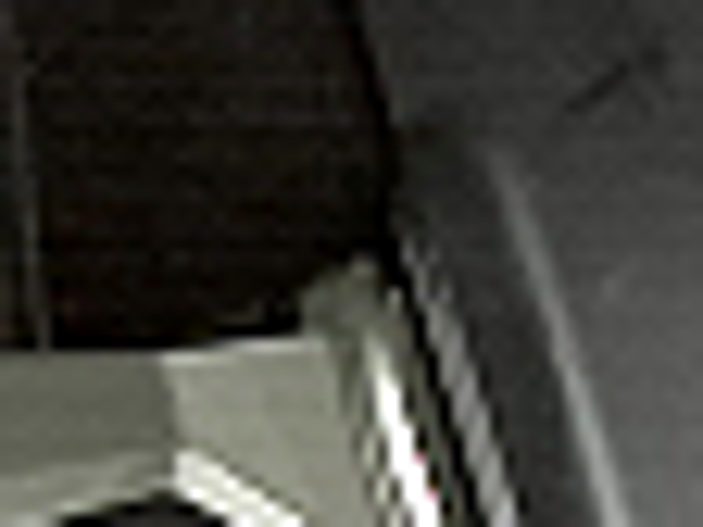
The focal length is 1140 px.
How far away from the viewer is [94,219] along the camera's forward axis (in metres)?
0.48

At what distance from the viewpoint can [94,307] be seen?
1.561 ft

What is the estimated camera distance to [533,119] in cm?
41.3

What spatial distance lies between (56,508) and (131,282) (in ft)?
0.87

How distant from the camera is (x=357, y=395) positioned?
322 mm

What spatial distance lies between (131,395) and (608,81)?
0.772ft

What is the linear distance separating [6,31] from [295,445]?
0.33m

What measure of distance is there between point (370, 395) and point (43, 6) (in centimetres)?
29.5

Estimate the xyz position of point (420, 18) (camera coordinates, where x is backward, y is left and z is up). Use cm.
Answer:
(-43.5, -2.6, 9.3)

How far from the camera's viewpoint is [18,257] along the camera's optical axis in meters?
0.49

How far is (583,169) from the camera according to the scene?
404 mm

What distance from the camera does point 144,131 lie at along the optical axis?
1.586 feet

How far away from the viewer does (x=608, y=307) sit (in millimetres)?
391

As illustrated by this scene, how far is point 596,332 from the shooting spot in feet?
1.28

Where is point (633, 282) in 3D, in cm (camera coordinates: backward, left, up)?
(-39.0, -9.6, -0.7)

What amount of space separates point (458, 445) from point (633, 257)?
0.09 metres

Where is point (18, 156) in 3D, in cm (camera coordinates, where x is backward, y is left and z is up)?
(-51.0, 15.0, 4.8)

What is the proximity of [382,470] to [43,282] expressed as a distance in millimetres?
226
